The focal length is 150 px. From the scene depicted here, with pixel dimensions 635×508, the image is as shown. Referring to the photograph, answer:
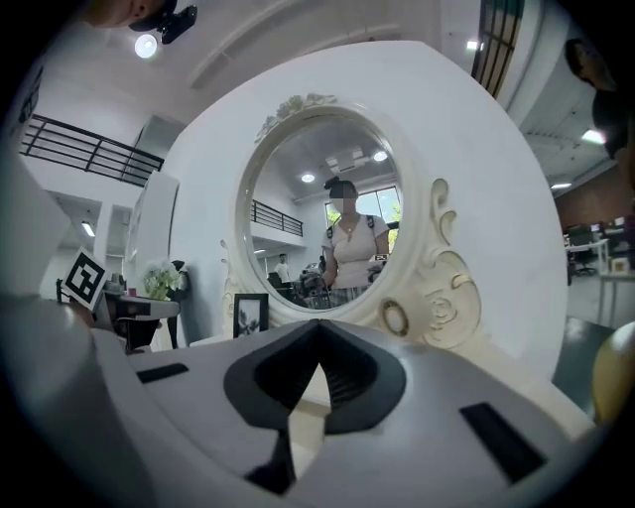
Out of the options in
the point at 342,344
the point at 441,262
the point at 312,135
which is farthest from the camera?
the point at 312,135

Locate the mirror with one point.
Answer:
(322, 219)

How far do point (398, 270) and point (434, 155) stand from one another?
0.26 metres

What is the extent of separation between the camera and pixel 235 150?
1.909 feet

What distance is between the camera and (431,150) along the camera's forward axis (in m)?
0.24

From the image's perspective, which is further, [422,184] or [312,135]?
[312,135]

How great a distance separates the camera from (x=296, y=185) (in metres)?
0.44

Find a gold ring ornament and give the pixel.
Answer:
[396, 318]

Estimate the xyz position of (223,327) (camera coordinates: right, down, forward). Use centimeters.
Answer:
(-33.1, 26.6, 43.3)

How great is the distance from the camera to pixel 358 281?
1.066 ft

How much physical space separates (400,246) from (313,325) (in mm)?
224

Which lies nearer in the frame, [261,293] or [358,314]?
[358,314]

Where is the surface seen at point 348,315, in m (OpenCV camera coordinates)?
(0.055, 0.123, 0.270)

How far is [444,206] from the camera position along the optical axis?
0.731 ft

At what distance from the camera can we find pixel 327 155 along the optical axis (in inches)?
16.04

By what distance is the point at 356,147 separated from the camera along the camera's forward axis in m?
0.36

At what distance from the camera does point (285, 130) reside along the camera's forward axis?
43.0 cm

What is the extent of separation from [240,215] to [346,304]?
41.8 cm

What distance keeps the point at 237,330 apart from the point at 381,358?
40.6 centimetres
